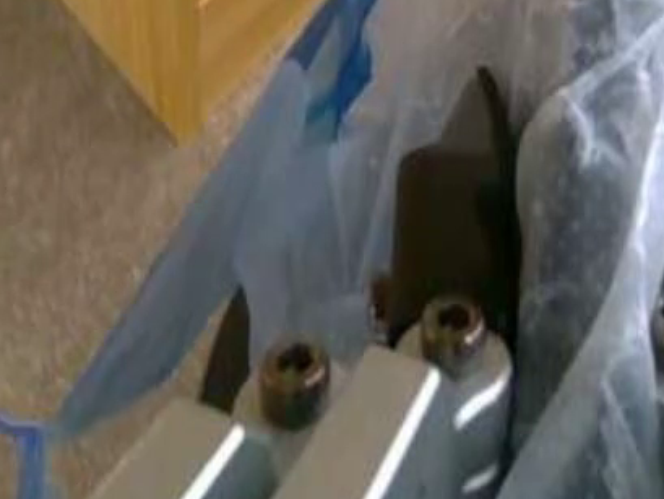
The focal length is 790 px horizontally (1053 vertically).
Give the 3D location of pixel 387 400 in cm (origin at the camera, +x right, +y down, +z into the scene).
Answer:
(0.6, 1.2, 8.7)

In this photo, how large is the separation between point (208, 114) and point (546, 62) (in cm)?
36.5

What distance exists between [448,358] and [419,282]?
12 mm

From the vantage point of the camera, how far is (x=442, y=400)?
8.9 cm

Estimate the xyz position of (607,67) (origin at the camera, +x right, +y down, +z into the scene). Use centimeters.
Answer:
(3.7, -1.8, 10.1)

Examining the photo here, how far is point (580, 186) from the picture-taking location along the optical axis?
0.099 meters

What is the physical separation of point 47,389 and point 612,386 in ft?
1.199

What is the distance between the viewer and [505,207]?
0.358 feet

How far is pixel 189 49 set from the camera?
400mm

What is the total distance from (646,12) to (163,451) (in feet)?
0.238

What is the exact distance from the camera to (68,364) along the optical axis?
0.416m

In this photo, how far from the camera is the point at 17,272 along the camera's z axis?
16.82 inches

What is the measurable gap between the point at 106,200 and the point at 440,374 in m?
0.379

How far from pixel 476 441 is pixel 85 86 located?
15.98 inches

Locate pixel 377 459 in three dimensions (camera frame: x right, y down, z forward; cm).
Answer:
(0.5, 1.6, 8.1)

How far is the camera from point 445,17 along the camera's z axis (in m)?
0.143

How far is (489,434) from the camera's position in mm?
95

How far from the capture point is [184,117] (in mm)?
444
